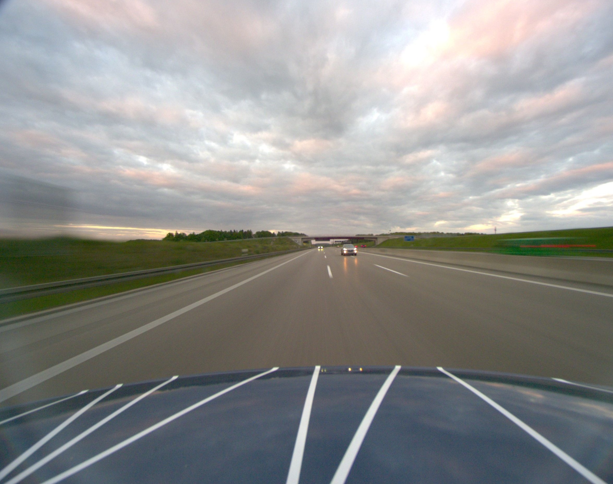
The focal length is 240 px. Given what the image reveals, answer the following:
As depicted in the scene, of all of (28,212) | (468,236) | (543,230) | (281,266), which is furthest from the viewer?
(468,236)

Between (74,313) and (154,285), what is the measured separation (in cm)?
370

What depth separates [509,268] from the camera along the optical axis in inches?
425

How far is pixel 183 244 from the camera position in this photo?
20.1m

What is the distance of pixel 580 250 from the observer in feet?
46.0

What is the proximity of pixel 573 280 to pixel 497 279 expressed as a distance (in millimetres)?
2211

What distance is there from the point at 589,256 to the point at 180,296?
875 inches

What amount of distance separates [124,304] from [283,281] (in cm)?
588

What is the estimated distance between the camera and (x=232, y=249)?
28406 millimetres

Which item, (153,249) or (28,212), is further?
(153,249)

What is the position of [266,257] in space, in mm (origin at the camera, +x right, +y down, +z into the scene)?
(-5293, 2165, 32584)

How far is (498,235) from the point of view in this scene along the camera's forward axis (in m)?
44.4

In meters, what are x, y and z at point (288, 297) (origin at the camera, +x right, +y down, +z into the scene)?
(-0.57, 1.80, 7.74)

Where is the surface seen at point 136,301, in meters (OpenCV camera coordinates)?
(-5.50, 1.95, 8.01)

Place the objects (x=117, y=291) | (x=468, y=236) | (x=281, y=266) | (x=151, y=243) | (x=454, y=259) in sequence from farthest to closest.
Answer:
(x=468, y=236) → (x=281, y=266) → (x=151, y=243) → (x=454, y=259) → (x=117, y=291)

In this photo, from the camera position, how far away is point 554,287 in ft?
25.3

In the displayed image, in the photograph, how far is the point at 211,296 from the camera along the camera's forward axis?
8508 millimetres

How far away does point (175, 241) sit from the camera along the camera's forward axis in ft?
61.2

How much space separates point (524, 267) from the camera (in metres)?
9.94

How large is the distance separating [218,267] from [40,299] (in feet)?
37.7

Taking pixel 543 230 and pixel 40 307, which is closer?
pixel 40 307

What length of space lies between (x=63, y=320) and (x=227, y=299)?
152 inches

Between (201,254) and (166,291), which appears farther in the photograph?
(201,254)
